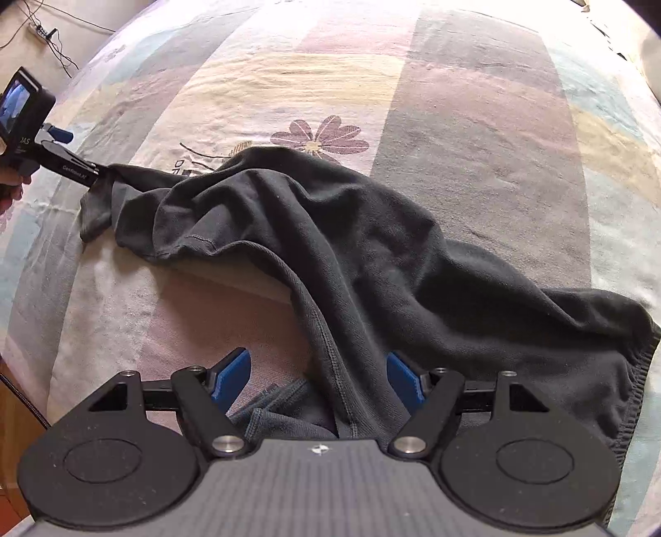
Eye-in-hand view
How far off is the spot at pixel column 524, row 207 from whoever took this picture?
Its depth is about 24.4 cm.
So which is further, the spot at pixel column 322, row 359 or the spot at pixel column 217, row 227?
The spot at pixel column 217, row 227.
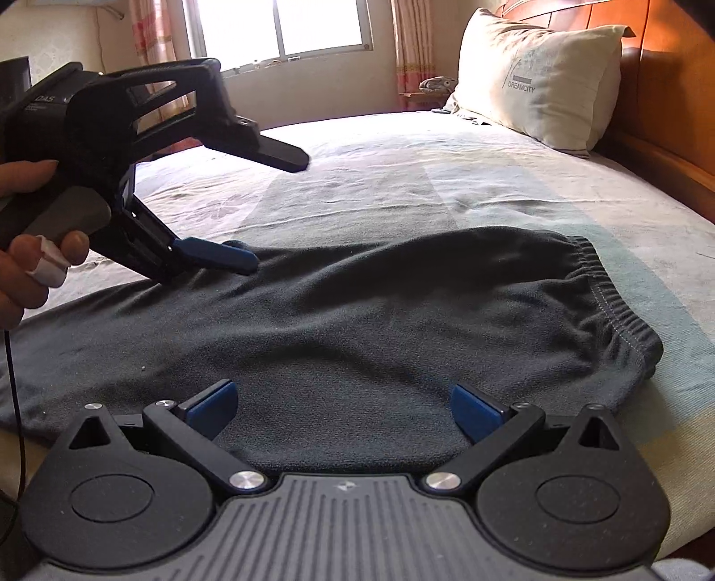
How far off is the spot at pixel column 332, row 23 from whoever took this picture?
Its depth is about 183.3 cm.
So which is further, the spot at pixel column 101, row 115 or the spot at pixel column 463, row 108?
The spot at pixel column 463, row 108.
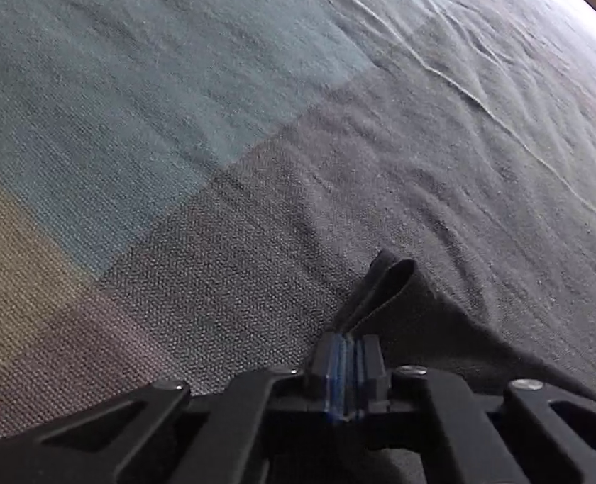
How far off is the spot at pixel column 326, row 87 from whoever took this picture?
Its depth is about 24.9 cm.
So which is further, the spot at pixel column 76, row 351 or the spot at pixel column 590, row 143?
The spot at pixel column 590, row 143.
